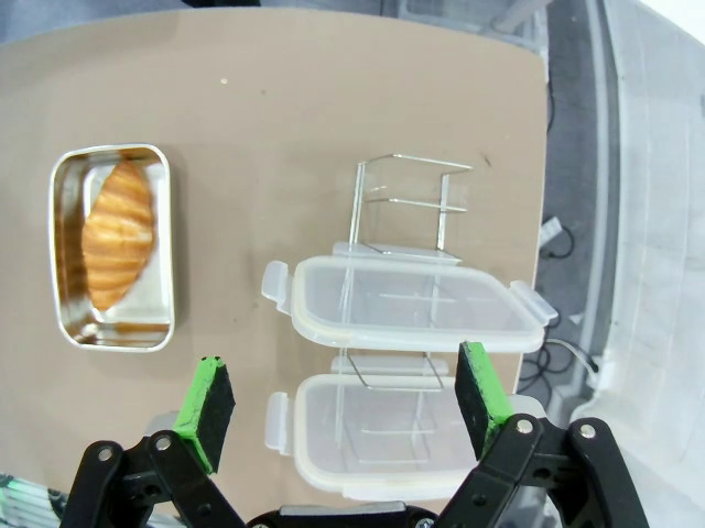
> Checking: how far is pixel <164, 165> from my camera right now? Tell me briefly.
The image puts pixel <164, 165> at a depth of 12.2 in.
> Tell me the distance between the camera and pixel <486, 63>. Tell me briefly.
Judging by eye, pixel <486, 63> is 15.0 in from the camera.
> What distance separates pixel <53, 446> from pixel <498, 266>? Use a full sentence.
The segment joining pixel <53, 446> and pixel <498, 266> has a length of 23.5 in.
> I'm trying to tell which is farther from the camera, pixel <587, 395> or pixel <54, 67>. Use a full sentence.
Comparing pixel <54, 67> and pixel <587, 395>, the more distant object is pixel <587, 395>.
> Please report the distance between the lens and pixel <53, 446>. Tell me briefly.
Looking through the camera, pixel <53, 446> is about 15.1 in away.
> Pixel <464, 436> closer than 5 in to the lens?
no
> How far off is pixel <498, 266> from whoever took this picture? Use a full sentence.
Seen from the camera, pixel <498, 266> lies at a depth of 16.4 in.
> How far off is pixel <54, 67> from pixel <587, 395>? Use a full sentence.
Measured in 3D, the distance from pixel <587, 395> to pixel <54, 67> is 74.8 in.
